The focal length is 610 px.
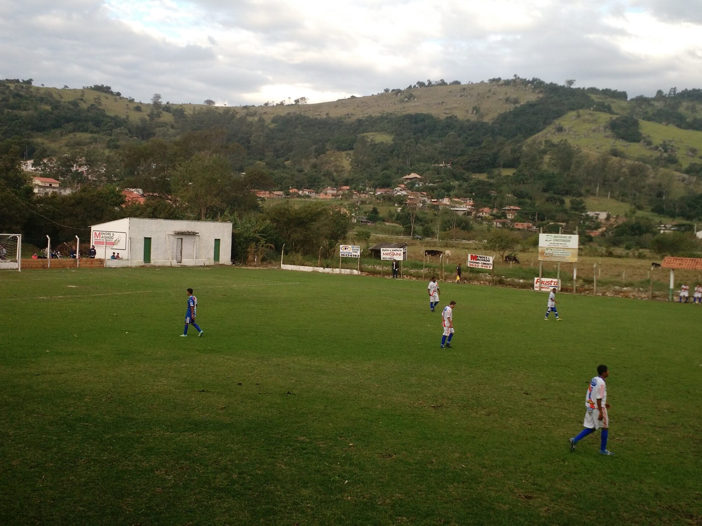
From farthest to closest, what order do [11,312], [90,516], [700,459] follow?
1. [11,312]
2. [700,459]
3. [90,516]

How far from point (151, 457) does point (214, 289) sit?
22449 mm

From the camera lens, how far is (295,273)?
44.0 meters

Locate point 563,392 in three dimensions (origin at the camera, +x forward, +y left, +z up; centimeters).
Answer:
(1257, -441, -269)

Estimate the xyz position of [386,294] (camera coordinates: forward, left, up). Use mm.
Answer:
(31229, -1838, -1653)

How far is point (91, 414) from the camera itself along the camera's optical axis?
31.7 ft

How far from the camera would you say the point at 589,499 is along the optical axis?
747cm

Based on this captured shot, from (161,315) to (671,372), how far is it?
15.3 meters

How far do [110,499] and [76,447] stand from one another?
70.1 inches

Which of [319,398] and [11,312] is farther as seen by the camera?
[11,312]

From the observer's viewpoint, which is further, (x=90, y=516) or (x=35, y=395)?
(x=35, y=395)

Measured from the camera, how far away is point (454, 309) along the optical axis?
26.3 metres

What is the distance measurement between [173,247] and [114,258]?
4.73 m

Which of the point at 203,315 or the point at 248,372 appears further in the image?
the point at 203,315

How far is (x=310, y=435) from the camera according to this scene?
9.16m

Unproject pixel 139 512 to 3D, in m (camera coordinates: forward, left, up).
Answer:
(6.53, 2.28, -2.69)

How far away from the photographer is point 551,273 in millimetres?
45642

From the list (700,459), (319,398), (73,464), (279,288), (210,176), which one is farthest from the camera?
(210,176)

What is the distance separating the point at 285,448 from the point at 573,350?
1147cm

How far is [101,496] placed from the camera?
269 inches

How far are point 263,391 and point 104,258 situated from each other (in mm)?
35303

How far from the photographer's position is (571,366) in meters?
15.2

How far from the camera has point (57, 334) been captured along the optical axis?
53.0 feet
